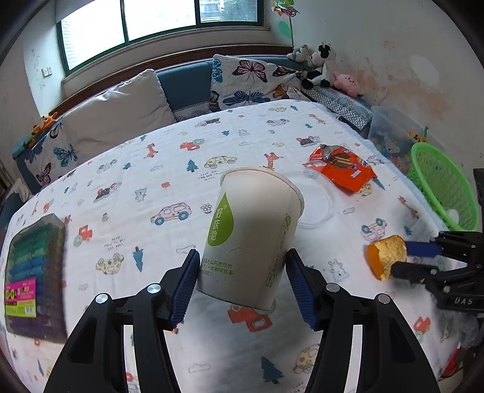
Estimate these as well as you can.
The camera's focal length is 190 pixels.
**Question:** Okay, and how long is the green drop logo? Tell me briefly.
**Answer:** Approximately 2.6 cm.

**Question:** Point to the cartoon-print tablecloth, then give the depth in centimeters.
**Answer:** (151, 187), 25.6 cm

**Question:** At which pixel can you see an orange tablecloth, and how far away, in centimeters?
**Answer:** This photo doesn't show any orange tablecloth.

